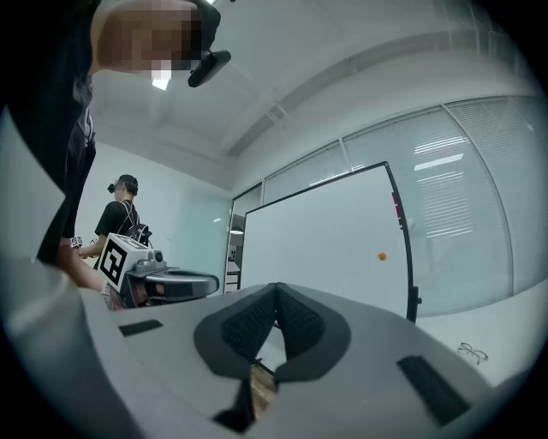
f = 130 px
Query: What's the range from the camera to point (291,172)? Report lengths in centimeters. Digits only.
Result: 153.4
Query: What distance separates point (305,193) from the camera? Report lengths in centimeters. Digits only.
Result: 82.8
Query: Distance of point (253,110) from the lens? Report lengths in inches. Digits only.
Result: 66.4
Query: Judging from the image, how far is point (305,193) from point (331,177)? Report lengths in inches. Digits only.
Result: 20.5
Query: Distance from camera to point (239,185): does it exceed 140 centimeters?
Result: yes
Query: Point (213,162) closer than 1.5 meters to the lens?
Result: no
